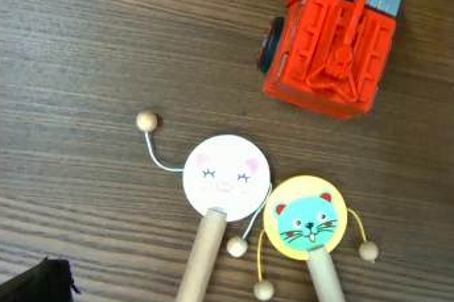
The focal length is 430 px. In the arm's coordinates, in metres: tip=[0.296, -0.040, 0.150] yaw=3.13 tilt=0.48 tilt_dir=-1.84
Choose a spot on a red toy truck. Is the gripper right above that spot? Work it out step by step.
Red toy truck: at (322, 58)
Where the gripper would land: (242, 191)
Error right in the picture ~ 0.032 m
Error up in the picture ~ 0.067 m
Picture right, in the arm's axes = (cos(yaw), sin(yaw)) = (cos(3.13), sin(3.13)) = (-1.000, 0.012)
Picture up, in the arm's axes = (-sin(yaw), cos(yaw)) = (-0.012, -1.000)
Move = error right * picture right + error up * picture up = 0.032 * (-1.000, 0.012) + 0.067 * (-0.012, -1.000) = (-0.033, -0.067) m
Target = tip + move = (0.296, -0.040) + (-0.033, -0.067) = (0.263, -0.107) m
Distance to move = sqrt((-0.033)**2 + (-0.067)**2) = 0.075 m
Lined up (within 0.02 m)? 0.075 >= 0.02, so no
